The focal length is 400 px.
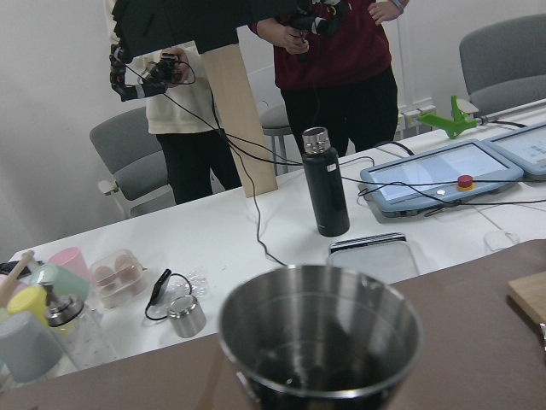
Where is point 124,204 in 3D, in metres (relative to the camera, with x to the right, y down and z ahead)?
(-0.777, -0.014, 2.065)

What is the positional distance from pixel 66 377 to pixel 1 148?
82.97 inches

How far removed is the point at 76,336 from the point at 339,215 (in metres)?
0.511

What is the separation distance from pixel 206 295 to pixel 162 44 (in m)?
0.572

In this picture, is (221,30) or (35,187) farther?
(35,187)

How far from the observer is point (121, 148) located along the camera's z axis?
2027 millimetres

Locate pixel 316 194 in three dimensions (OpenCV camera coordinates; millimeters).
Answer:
(87, -26, 791)

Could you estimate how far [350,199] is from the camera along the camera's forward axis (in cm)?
94.8

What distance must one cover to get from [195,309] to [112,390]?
8.21 inches

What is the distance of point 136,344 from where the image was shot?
0.703m

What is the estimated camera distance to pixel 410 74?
2304 millimetres

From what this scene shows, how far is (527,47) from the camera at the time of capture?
1648mm

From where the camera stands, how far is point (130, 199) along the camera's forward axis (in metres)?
2.082

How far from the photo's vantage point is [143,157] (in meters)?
2.109

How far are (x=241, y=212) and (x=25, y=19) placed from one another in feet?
5.615

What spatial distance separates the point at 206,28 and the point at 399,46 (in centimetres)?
165.7

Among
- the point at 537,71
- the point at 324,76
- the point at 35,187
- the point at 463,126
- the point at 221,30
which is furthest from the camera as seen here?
the point at 35,187

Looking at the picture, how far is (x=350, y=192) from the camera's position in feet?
3.200

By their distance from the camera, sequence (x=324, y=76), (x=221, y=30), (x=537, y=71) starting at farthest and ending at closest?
(x=537, y=71)
(x=324, y=76)
(x=221, y=30)

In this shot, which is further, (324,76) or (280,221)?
(324,76)

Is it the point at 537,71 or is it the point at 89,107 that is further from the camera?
the point at 89,107

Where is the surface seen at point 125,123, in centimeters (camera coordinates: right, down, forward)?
(-75.0, -42.6, 201.6)

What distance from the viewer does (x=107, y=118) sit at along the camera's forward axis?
2197 mm
